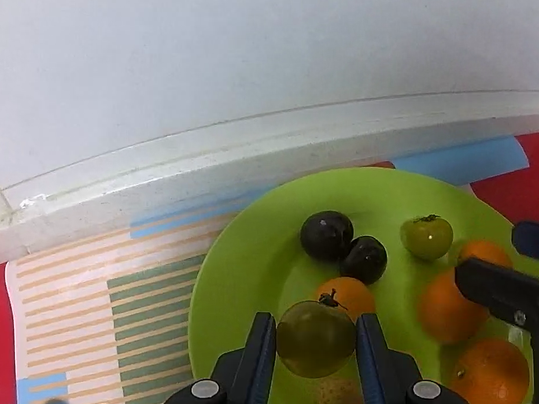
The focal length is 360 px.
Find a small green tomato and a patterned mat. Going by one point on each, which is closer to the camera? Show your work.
Small green tomato: at (427, 236), depth: about 20.3 cm
Patterned mat: at (48, 304), depth: about 17.3 cm
Comparison: 17.3 < 20.3
Answer: patterned mat
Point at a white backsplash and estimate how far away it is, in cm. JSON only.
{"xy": [205, 15], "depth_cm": 15.1}
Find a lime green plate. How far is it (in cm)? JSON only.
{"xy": [233, 269], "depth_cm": 18.8}
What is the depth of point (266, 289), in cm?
18.9
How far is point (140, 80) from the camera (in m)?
0.162
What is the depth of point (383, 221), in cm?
22.8
